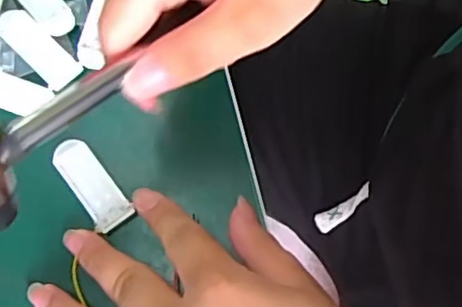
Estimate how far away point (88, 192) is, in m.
0.323
